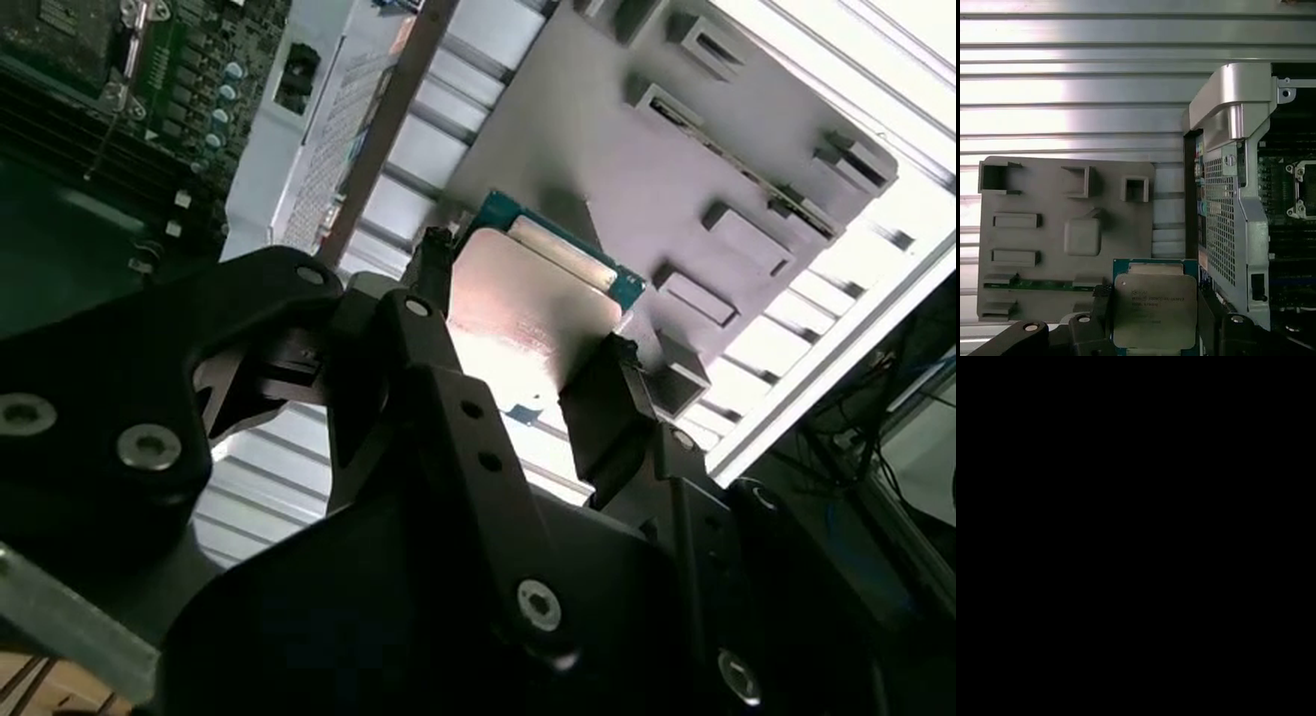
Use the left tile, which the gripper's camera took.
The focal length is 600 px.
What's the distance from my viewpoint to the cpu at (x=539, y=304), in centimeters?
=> 14.7 centimeters
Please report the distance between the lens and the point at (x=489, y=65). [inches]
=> 12.9 inches
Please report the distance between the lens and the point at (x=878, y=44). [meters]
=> 0.314 meters
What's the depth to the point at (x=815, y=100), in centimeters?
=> 32.4 centimeters
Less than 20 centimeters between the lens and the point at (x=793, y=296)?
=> no
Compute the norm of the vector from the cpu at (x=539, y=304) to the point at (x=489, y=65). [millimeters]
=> 234 millimeters
